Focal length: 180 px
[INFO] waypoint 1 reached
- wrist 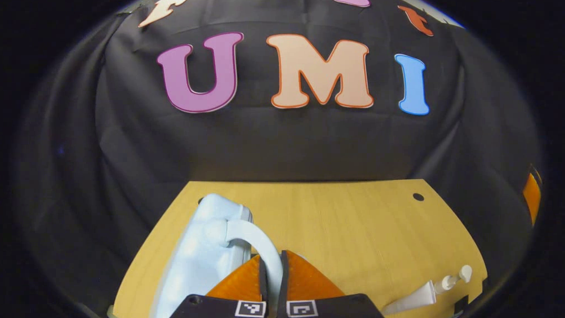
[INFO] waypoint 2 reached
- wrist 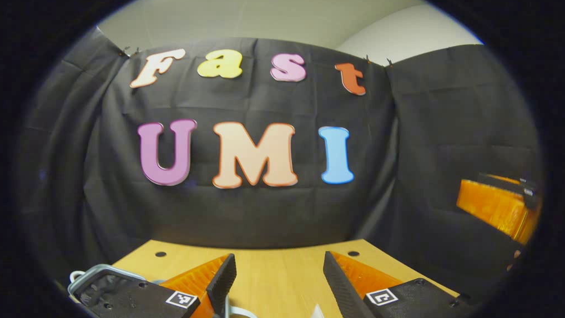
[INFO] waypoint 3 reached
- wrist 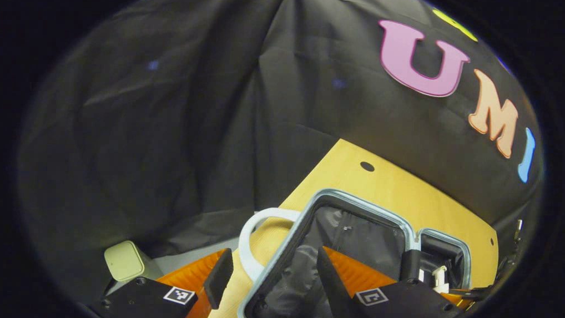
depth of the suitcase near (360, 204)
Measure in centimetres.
31.3
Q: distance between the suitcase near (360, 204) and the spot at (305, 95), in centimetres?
53.0
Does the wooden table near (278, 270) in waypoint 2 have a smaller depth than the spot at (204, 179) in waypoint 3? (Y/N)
Y
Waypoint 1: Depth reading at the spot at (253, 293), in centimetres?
6.8
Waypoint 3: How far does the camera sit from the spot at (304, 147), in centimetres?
79.8
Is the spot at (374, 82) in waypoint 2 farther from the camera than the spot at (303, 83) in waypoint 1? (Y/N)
Y
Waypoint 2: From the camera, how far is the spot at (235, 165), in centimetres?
71.7
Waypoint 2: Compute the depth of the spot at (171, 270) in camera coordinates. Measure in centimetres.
40.9
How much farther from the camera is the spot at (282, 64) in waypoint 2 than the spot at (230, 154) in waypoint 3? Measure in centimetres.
14.9
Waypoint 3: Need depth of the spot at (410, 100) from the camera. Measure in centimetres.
47.5
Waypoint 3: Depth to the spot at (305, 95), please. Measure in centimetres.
66.8
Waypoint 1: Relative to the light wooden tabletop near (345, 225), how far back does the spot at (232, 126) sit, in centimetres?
7.4
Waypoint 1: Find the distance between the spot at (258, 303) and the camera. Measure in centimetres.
5.5
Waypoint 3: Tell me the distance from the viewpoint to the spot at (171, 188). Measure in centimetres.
55.1
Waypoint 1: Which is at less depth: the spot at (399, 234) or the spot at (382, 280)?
spot at (382, 280)
